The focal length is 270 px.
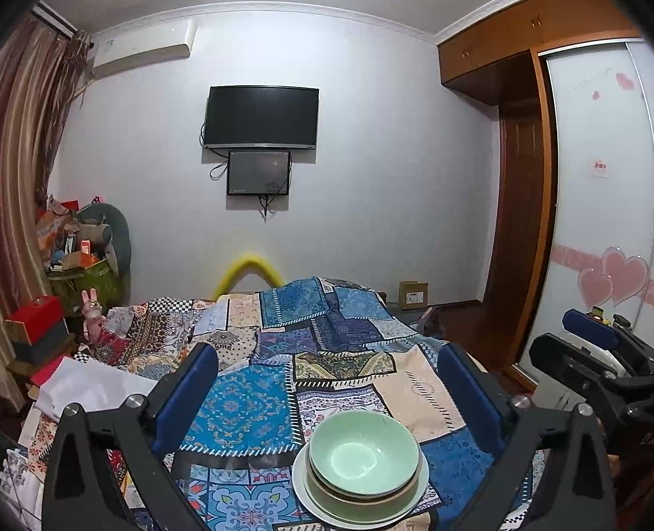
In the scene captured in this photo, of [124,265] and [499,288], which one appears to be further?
[499,288]

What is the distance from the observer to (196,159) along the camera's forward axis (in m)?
1.499

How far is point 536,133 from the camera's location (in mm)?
1493

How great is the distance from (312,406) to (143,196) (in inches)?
68.50

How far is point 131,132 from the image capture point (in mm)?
1306

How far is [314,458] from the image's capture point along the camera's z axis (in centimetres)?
26.7

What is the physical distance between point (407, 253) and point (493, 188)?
1.158 meters

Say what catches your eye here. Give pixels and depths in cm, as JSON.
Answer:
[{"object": "pale plate", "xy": [304, 494], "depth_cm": 25.8}]

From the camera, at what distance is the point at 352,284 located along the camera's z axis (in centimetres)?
113.3

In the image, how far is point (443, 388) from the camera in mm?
511

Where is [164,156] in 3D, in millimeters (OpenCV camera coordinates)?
(-1088, -736, 1429)

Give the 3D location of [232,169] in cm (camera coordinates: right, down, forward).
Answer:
(-59.2, -60.1, 151.4)

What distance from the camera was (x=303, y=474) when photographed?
29.1 centimetres

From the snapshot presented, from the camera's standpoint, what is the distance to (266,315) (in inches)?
39.17

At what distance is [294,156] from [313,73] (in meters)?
0.657

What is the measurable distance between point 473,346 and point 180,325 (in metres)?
1.926

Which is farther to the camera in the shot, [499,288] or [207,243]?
[499,288]
